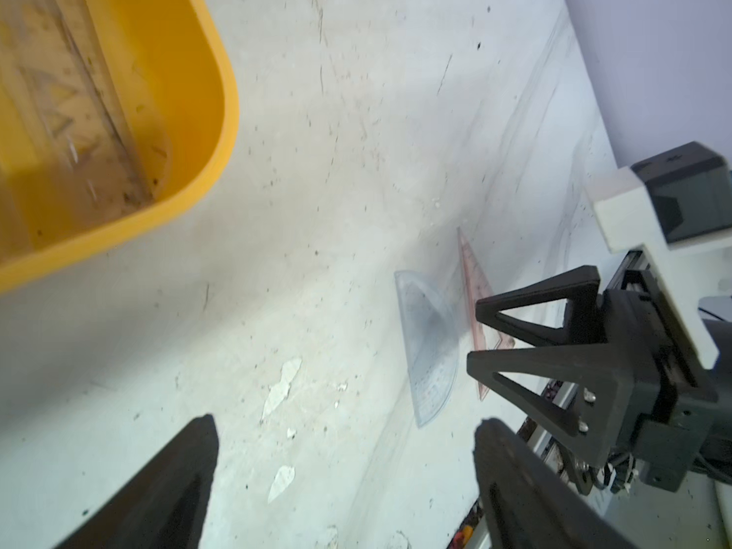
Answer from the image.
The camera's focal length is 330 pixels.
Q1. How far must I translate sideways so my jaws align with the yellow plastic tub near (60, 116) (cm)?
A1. 13.0 left

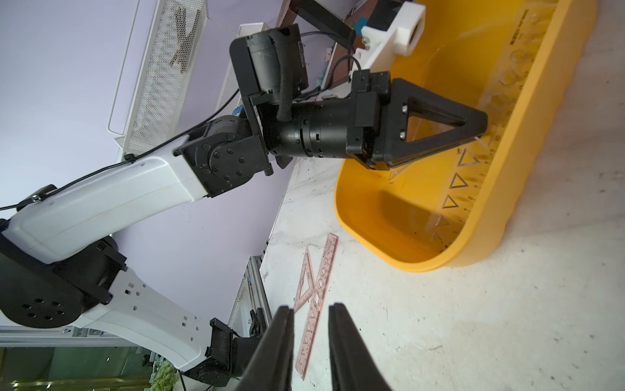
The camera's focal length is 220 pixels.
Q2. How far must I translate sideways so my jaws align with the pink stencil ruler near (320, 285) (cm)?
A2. 1.7 right

